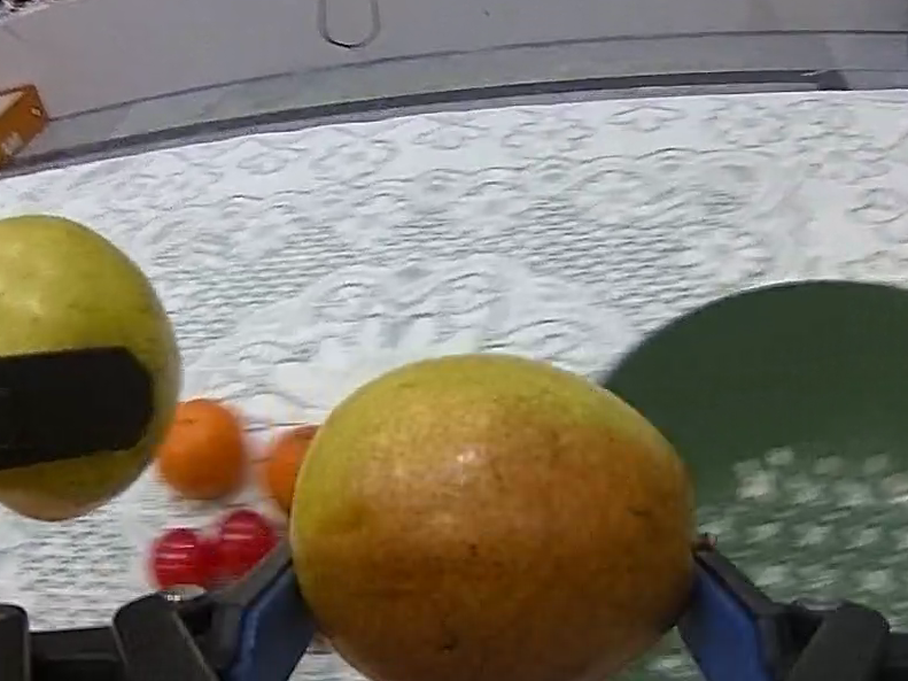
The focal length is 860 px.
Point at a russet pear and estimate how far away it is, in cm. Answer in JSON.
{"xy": [490, 529], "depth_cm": 11.1}
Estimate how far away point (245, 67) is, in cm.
184.0
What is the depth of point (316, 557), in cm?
12.0
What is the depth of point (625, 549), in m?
0.117
